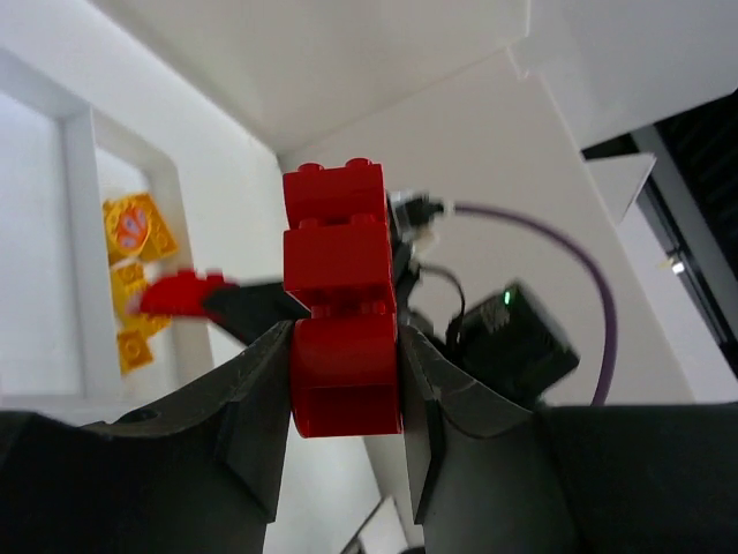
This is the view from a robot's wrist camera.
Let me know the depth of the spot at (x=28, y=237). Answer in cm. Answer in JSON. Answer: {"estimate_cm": 32.2}
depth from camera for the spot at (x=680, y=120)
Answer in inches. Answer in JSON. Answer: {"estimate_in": 128.1}
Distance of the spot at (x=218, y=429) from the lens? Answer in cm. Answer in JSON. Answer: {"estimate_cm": 7.1}
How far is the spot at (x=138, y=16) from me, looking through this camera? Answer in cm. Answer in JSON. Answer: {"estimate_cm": 56.8}
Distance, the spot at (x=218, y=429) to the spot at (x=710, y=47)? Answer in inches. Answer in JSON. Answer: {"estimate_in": 55.7}
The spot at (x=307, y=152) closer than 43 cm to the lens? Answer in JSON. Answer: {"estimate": false}
